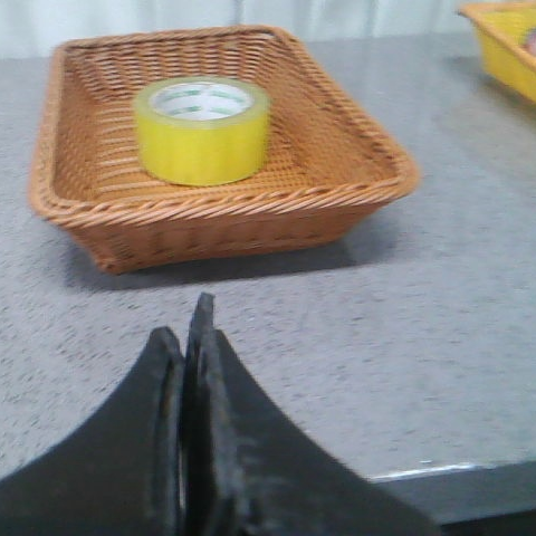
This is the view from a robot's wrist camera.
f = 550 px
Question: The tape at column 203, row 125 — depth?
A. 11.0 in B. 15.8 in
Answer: B. 15.8 in

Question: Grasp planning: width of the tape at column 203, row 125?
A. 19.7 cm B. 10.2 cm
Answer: B. 10.2 cm

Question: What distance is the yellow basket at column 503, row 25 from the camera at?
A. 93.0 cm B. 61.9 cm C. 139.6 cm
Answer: B. 61.9 cm

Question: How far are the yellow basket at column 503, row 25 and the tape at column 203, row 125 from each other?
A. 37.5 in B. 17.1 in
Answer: B. 17.1 in

